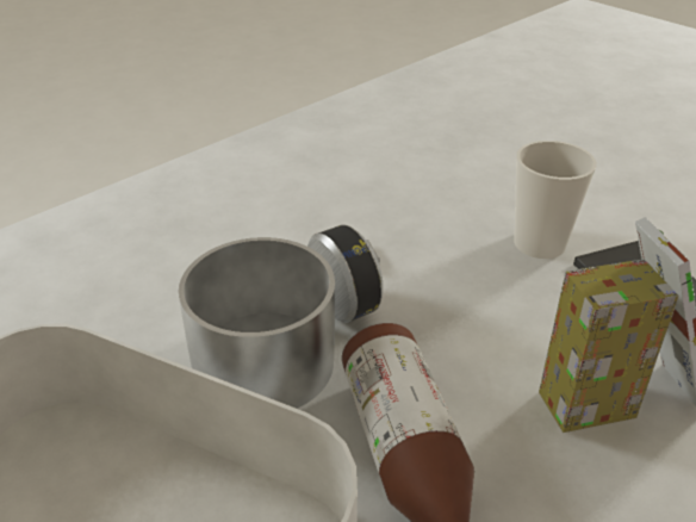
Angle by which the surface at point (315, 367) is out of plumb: 1 deg
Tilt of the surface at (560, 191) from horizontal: 83 deg
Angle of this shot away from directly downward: 52 deg
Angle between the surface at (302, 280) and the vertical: 0 deg
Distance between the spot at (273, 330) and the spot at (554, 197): 32cm
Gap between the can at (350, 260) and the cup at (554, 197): 18cm
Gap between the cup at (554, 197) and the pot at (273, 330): 23cm
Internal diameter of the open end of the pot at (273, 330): 12cm
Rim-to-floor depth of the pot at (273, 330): 8cm
